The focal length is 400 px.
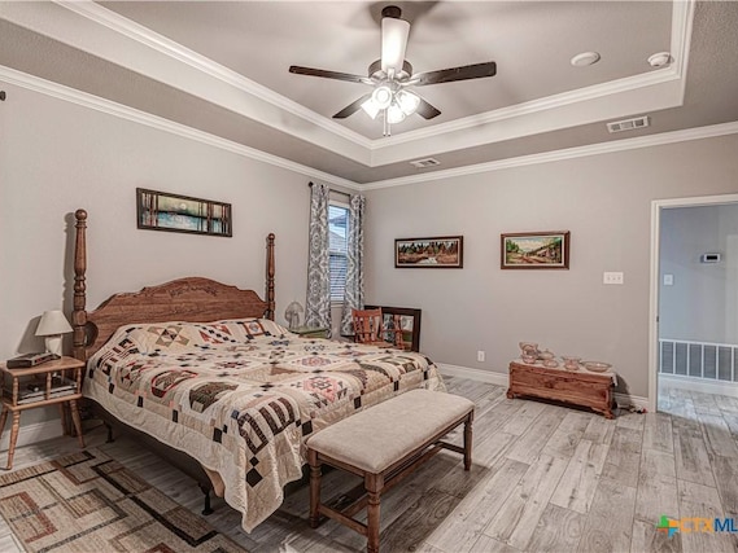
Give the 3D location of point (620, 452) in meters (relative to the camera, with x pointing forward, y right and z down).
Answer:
(3.06, 1.85, 1.30)

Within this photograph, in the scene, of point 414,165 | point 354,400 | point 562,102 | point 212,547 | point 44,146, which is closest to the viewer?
point 212,547

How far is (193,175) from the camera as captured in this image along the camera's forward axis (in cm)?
396

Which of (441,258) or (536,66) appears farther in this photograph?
(441,258)

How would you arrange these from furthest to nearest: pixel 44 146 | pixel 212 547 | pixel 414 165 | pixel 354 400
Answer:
1. pixel 414 165
2. pixel 44 146
3. pixel 354 400
4. pixel 212 547

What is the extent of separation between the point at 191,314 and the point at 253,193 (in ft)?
5.10

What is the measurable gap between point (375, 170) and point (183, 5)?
3.05 metres

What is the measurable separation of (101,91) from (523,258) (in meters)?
4.40

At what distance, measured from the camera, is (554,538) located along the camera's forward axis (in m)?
2.05

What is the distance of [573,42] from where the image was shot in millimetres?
2936

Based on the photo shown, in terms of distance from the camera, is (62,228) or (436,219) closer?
(62,228)

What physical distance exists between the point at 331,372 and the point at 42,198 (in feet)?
8.42

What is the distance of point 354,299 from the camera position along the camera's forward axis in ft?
18.9

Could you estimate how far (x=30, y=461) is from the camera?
8.70ft

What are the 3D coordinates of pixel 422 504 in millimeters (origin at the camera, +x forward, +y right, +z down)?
(2309, 298, 1293)

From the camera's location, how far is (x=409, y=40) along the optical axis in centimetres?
291

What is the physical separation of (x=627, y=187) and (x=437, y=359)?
9.44 feet

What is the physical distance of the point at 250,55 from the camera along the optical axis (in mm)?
3071

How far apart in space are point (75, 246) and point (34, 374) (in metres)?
0.99

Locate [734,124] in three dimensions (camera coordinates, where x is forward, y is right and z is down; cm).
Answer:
(372, 322, -134)

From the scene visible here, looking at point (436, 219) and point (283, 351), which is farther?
point (436, 219)

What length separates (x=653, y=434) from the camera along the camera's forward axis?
3422 millimetres

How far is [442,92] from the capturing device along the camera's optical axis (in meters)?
3.68
